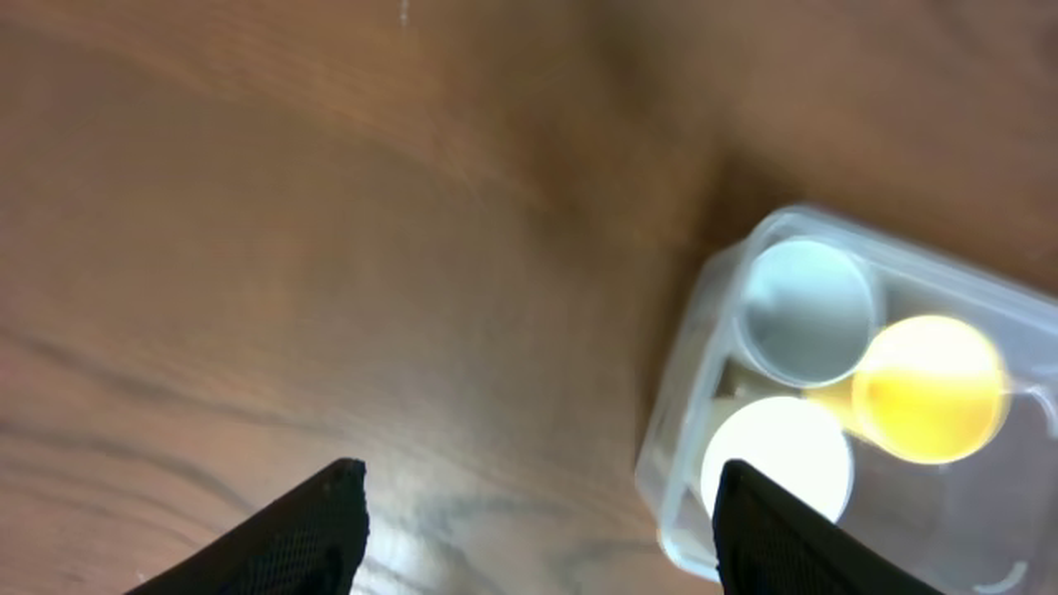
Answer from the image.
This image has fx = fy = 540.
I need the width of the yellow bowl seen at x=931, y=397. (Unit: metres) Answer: 0.084 metres
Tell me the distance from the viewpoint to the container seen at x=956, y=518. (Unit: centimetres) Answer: 36.7 centimetres
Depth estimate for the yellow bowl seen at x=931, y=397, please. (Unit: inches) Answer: 11.3 inches
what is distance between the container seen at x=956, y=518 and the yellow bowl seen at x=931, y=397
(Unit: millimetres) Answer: 148 millimetres
